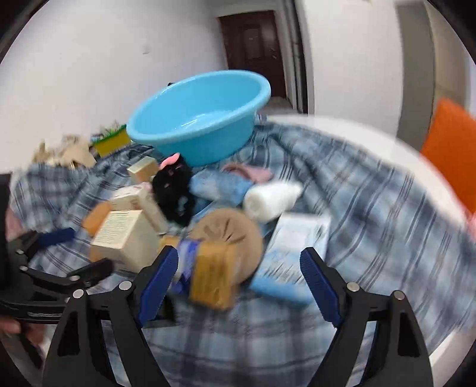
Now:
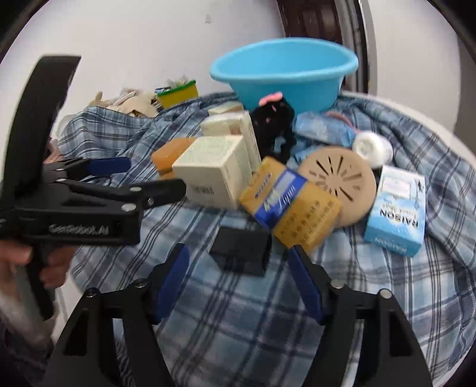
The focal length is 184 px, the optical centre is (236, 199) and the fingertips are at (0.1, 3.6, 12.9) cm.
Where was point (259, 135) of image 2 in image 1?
[162, 199]
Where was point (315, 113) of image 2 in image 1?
[211, 170]
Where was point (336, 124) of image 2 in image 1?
[228, 182]
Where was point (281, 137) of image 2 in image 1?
[184, 197]
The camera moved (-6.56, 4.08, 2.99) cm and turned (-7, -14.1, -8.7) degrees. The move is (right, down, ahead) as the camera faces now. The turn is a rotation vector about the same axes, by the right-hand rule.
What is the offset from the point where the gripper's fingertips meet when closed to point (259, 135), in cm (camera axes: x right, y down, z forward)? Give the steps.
Match in image 1: (162, 199)
Lens distortion: too large to triangulate
Depth ≈ 21.7 cm
Right of the camera ≈ 2.8 cm
Down from the camera ≈ -8.0 cm
From the fingertips = (right, down, depth) − fingertips = (2.8, -8.0, 21.7) − (0.1, 3.6, 12.9) = (2.7, -11.6, 8.8) cm
Would the fingertips close on that exact spot? no
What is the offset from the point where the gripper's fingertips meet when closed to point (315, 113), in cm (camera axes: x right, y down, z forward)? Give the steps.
Match in image 1: (211, 170)
Lens distortion: too large to triangulate
Depth ≈ 19.0 cm
Right of the camera ≈ 9.5 cm
Down from the camera ≈ -10.4 cm
From the fingertips = (right, down, depth) − fingertips = (9.5, -10.4, 19.0) − (0.1, 3.6, 12.9) = (9.4, -14.0, 6.1) cm
Would the fingertips close on that exact spot? no
